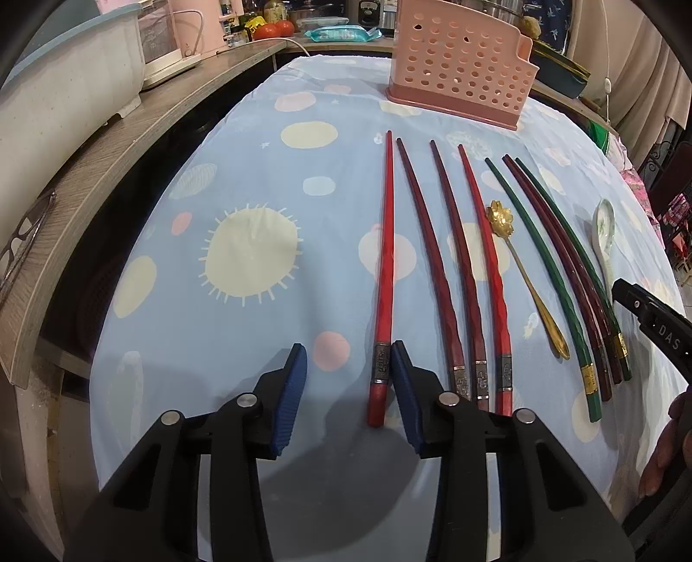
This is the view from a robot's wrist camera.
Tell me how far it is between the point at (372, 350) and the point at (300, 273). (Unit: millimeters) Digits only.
58
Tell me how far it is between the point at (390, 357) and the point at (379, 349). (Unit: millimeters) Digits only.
6
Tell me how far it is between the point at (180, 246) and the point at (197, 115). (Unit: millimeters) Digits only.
267
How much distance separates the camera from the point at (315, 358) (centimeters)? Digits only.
12.3
